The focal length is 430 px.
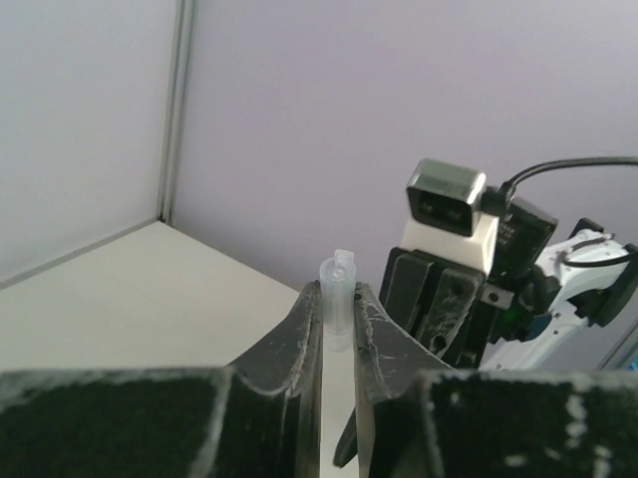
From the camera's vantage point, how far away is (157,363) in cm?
69.1

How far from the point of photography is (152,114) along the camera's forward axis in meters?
0.93

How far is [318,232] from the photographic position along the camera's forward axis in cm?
94.3

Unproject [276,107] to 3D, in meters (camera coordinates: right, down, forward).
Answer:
(-0.085, -0.270, 0.884)

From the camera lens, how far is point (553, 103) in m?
0.67

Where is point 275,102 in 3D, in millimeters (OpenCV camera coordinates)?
(-87, -279, 879)

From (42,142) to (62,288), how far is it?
25.2 cm

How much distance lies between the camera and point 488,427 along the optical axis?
0.100ft

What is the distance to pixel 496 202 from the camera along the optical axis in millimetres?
240

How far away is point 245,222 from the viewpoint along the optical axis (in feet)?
3.33

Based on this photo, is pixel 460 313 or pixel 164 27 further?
pixel 164 27

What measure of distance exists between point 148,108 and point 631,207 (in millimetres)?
931

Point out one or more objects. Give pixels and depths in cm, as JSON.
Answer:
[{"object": "pale pen cap", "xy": [339, 279], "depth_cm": 13.3}]

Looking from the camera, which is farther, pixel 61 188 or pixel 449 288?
pixel 61 188

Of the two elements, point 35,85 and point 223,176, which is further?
point 223,176

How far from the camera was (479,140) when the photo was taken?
2.417 ft

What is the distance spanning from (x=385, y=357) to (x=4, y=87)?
774 mm

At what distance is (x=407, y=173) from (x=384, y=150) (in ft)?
0.20
